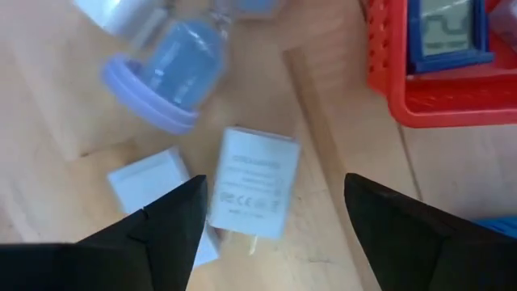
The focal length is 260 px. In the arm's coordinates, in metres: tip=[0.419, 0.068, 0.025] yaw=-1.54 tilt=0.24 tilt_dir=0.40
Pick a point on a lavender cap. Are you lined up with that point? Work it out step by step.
Lavender cap: at (148, 99)
Where the gripper would land: (282, 180)
Error right in the image ≈ -0.051 m
Error up in the image ≈ 0.036 m
Image right, in the arm's axes = (cos(yaw), sin(yaw)) = (cos(-1.54), sin(-1.54)) = (0.031, -1.000)
Image up, in the arm's axes = (-sin(yaw), cos(yaw)) = (1.000, 0.031)
Move = error right × image right + error up × image up = -0.051 × (0.031, -1.000) + 0.036 × (1.000, 0.031) = (0.034, 0.052) m
New position = tip + move = (0.419, 0.068) + (0.034, 0.052) = (0.453, 0.120) m
Length of the move = √(0.034² + 0.052²) = 0.062 m
Lined up (within 0.02 m)? 0.062 ≥ 0.02, so no
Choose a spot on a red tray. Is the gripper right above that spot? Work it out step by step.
Red tray: at (441, 89)
Where the gripper would land: (282, 180)
Error right in the image ≈ 0.065 m
Error up in the image ≈ 0.041 m
Image right, in the arm's axes = (cos(yaw), sin(yaw)) = (cos(-1.54), sin(-1.54)) = (0.031, -1.000)
Image up, in the arm's axes = (-sin(yaw), cos(yaw)) = (1.000, 0.031)
Move = error right × image right + error up × image up = 0.065 × (0.031, -1.000) + 0.041 × (1.000, 0.031) = (0.043, -0.064) m
New position = tip + move = (0.419, 0.068) + (0.043, -0.064) = (0.462, 0.004) m
Length of the move = √(0.043² + (-0.064)²) = 0.077 m
Lined up (within 0.02 m)? 0.077 ≥ 0.02, so no
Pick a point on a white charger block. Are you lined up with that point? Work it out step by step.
White charger block: at (252, 194)
Where the gripper would land: (282, 180)
Error right in the image ≈ -0.014 m
Error up in the image ≈ -0.007 m
Image right, in the arm's axes = (cos(yaw), sin(yaw)) = (cos(-1.54), sin(-1.54)) = (0.031, -1.000)
Image up, in the arm's axes = (-sin(yaw), cos(yaw)) = (1.000, 0.031)
Move = error right × image right + error up × image up = -0.014 × (0.031, -1.000) + (-0.007) × (1.000, 0.031) = (-0.007, 0.014) m
New position = tip + move = (0.419, 0.068) + (-0.007, 0.014) = (0.412, 0.082) m
Length of the move = √((-0.007)² + 0.014²) = 0.016 m
Lined up (within 0.02 m)? 0.016 < 0.02, so yes
